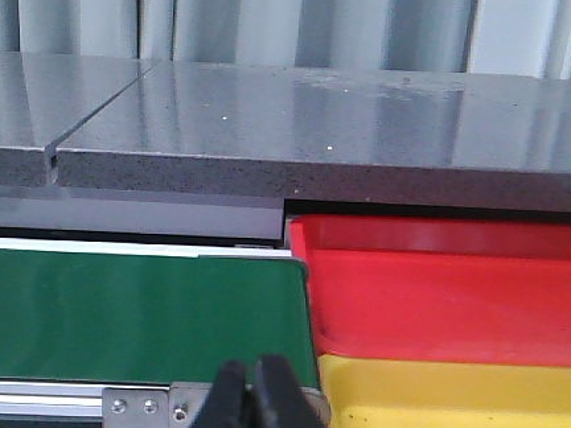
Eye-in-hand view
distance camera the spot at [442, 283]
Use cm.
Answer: 59.8
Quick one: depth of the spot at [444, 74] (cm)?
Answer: 118.4
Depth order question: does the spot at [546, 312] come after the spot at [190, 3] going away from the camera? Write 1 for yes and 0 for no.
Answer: 0
